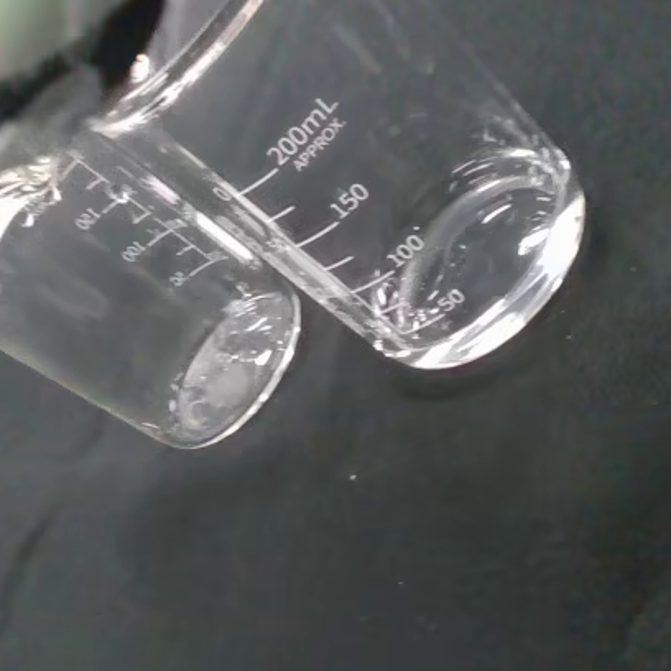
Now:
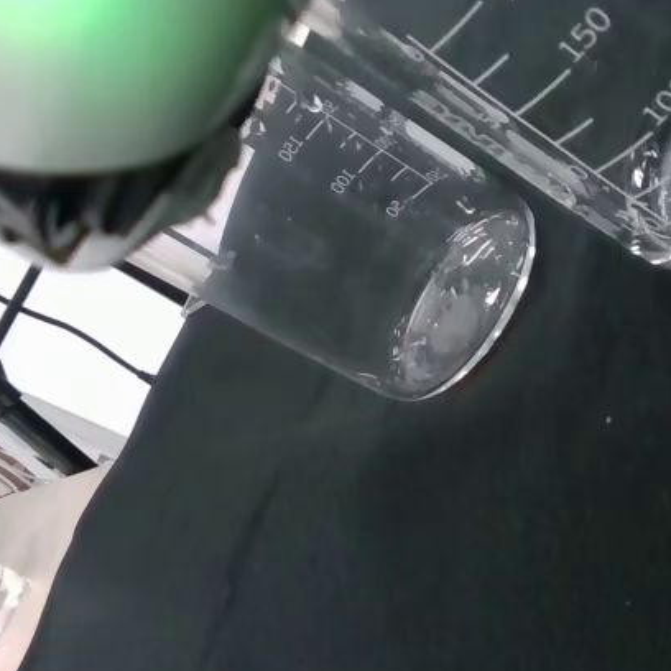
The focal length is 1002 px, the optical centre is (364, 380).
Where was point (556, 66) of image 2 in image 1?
[328, 219]
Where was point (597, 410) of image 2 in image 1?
[345, 467]
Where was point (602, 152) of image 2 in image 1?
[358, 280]
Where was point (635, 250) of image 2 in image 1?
[378, 347]
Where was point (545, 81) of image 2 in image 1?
[319, 227]
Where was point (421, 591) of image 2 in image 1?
[193, 614]
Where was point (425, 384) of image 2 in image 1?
[200, 434]
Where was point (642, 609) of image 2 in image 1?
[371, 624]
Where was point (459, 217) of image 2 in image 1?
[236, 295]
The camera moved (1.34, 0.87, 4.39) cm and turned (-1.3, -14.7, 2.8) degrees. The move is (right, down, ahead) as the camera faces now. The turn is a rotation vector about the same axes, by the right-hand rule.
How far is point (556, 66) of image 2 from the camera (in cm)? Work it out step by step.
In image 1: (328, 219)
Lens distortion: small
With the camera's turn undone = (328, 219) rotated by (1.3, 14.7, -2.8) degrees = (580, 187)
Parallax in y = 187 − 66 = 121 px
Pixels from centre = 187 − 380 = -193 px
Depth = (focal length × move down − pixels from centre × move ahead) / parallax = (1002 × 0.87 − (-193) × 4.39) / 121 = (871.74 − (-847.27)) / 121 = 1719.01 / 121 = 14.2 cm
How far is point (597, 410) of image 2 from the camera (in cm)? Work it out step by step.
In image 1: (345, 467)
Lens distortion: small
With the camera's turn undone = (345, 467) rotated by (1.3, 14.7, -2.8) degrees = (610, 441)
Parallax in y = 441 − 410 = 31 px
Pixels from centre = 441 − 380 = 61 px
Depth = (focal length × move down − pixels from centre × move ahead) / parallax = (1002 × 0.87 − 61 × 4.39) / 31 = (871.74 − 267.79) / 31 = 603.95 / 31 = 19.5 cm
